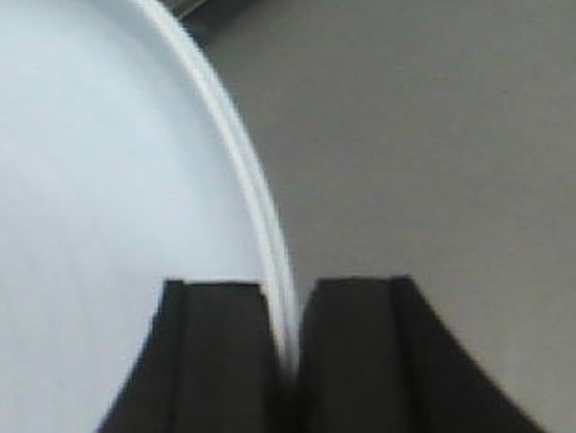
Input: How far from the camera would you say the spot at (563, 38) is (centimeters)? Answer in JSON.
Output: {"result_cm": 180.2}
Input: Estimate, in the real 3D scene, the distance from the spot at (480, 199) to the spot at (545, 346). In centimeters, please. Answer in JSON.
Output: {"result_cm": 28.8}
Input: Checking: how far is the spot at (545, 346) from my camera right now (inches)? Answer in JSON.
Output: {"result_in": 52.0}
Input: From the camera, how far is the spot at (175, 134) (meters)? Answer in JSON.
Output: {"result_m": 0.169}
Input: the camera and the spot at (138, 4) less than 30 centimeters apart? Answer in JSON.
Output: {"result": true}
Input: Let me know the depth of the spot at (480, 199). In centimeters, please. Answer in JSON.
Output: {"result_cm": 151.6}
